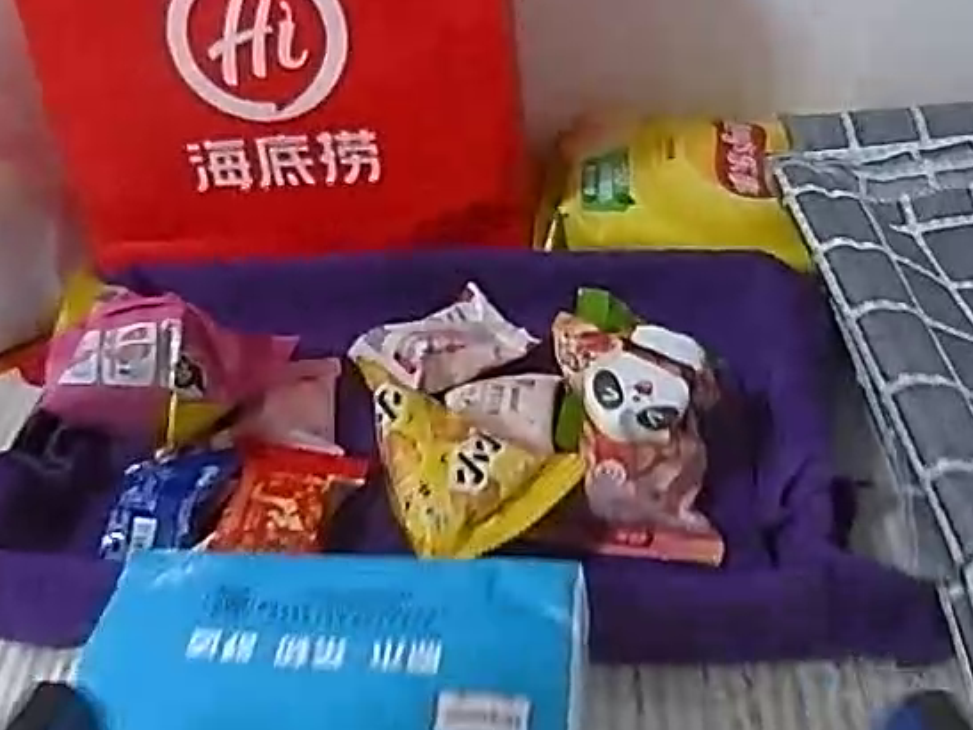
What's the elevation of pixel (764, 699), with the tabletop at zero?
About 0.0cm.
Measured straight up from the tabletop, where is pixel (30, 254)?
About 5.1cm.
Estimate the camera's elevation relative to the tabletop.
About 30.9cm.
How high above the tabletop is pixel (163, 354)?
About 7.8cm.
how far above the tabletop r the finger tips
About 20.0cm.
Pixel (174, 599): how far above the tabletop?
About 5.9cm.
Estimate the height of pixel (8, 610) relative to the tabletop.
About 1.7cm.
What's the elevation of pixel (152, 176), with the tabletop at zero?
About 8.7cm.
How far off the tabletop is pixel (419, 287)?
About 2.4cm.
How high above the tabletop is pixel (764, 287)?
About 3.2cm.
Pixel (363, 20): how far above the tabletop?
About 15.8cm.
